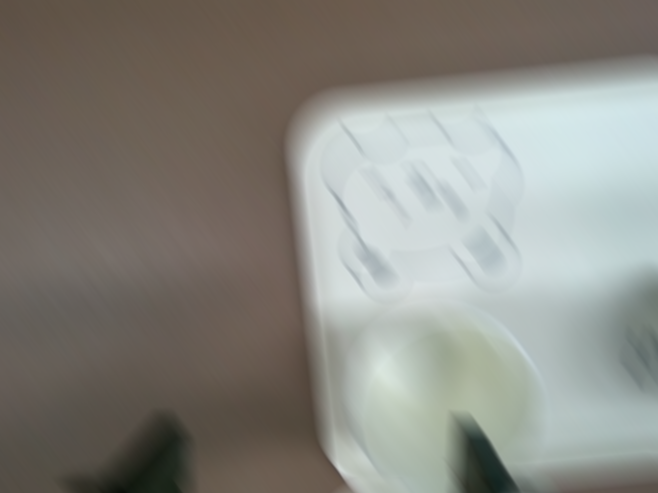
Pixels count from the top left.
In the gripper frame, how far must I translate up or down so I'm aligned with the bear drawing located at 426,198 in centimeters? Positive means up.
+9.8

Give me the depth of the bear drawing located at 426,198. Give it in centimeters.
25.9

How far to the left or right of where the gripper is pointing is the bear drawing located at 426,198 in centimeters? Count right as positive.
+5.3

